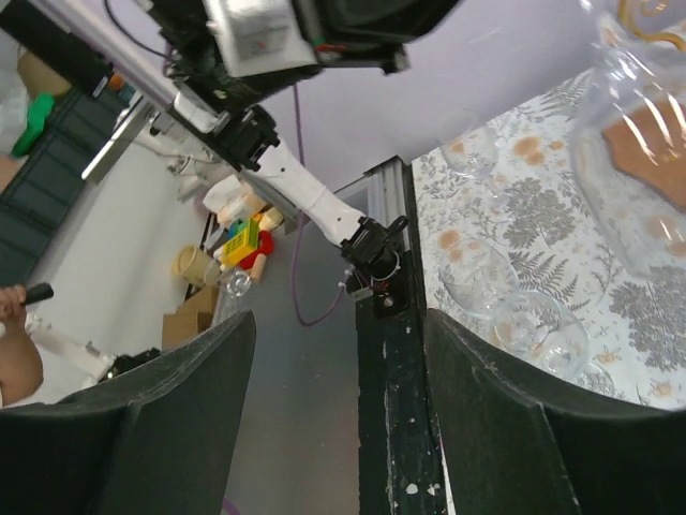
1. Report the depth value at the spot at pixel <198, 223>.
approx. 2.996 m
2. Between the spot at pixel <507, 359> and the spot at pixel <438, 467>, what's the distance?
approx. 0.540 m
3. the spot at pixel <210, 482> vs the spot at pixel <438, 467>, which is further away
the spot at pixel <438, 467>
